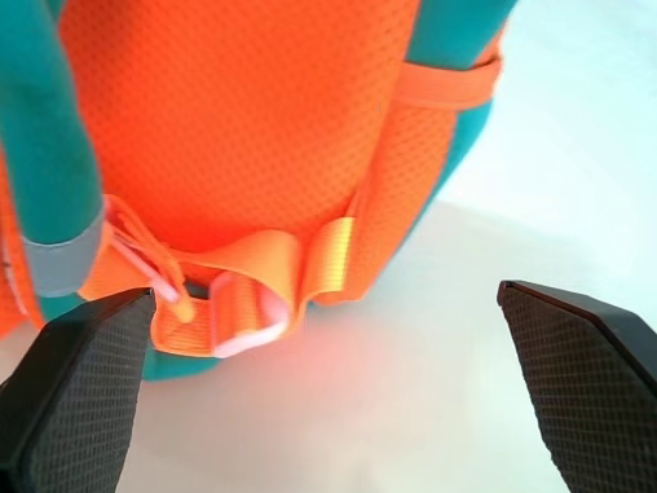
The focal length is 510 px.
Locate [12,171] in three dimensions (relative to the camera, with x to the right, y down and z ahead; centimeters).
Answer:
(-5.7, -1.4, 8.8)

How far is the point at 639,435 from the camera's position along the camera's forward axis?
6.8cm

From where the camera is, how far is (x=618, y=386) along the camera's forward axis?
0.071 meters

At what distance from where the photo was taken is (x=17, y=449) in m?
0.054

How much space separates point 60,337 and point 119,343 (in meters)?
0.011

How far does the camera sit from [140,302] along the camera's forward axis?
0.093 metres

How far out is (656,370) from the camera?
0.222 feet

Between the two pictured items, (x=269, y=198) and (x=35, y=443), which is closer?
(x=35, y=443)

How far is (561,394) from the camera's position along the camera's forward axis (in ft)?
0.277

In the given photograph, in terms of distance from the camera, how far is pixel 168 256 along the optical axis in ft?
0.437

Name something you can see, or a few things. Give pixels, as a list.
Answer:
- orange mesh panel (259, 88)

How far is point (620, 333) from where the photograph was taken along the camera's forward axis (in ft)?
0.244

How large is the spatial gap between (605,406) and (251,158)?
89 mm

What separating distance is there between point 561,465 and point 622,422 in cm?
1.8

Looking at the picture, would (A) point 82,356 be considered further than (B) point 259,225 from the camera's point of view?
No

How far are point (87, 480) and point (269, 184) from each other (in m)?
0.081

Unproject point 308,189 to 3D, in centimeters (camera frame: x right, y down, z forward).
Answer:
(-0.5, -1.4, 13.0)

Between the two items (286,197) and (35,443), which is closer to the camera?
(35,443)
